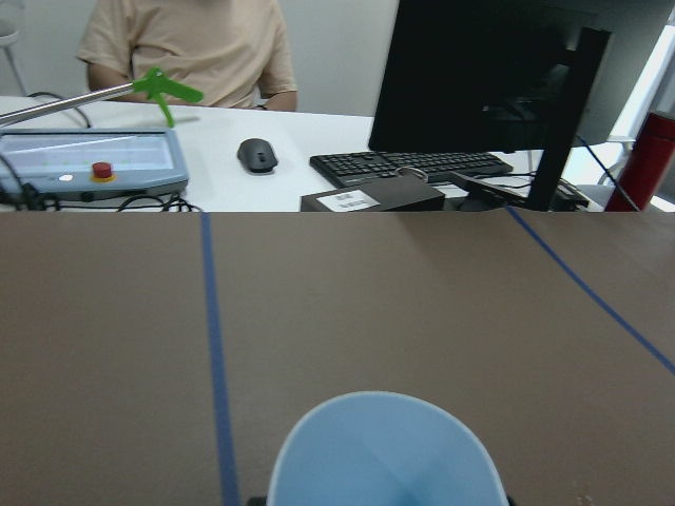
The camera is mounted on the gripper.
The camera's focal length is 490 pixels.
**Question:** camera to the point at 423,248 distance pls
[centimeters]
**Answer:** 55.9 centimeters from the camera.

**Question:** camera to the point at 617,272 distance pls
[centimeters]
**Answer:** 58.2 centimeters from the camera.

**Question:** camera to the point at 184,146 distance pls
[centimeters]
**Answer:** 92.9 centimeters from the camera.

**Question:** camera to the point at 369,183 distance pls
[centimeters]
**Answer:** 75.9 centimeters from the camera.

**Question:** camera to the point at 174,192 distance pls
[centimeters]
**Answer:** 77.6 centimeters from the camera.

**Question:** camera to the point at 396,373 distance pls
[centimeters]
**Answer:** 38.6 centimeters from the camera.

